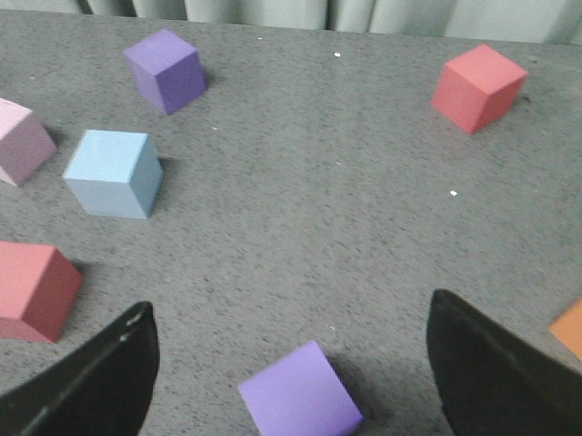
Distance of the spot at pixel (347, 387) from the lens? Approximately 35.5 cm.
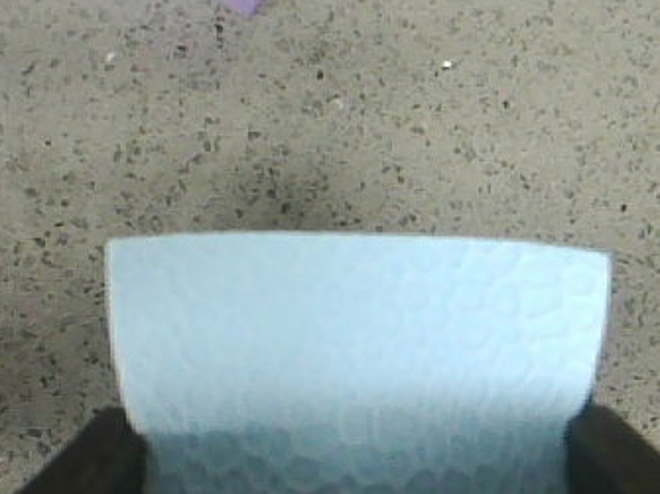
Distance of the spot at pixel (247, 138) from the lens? Approximately 25.5 cm.
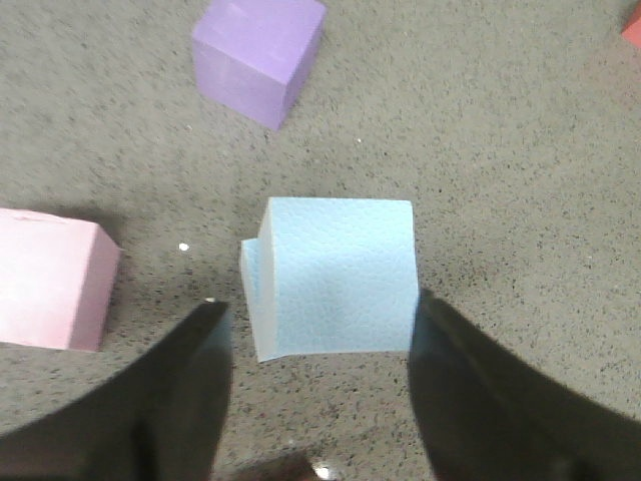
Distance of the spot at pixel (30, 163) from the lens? Approximately 29.8 cm.
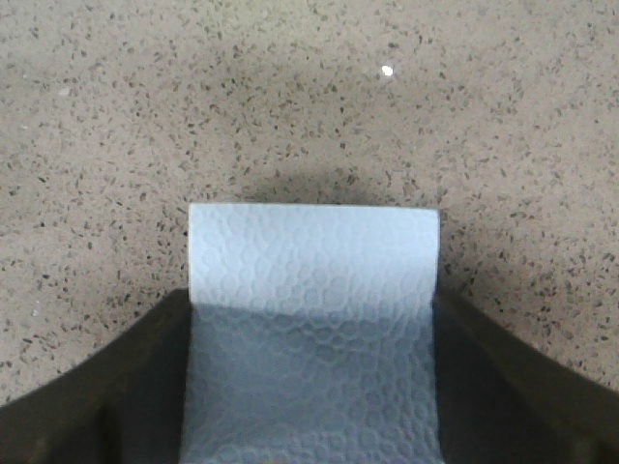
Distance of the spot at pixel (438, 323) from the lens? Approximately 10.5 cm.
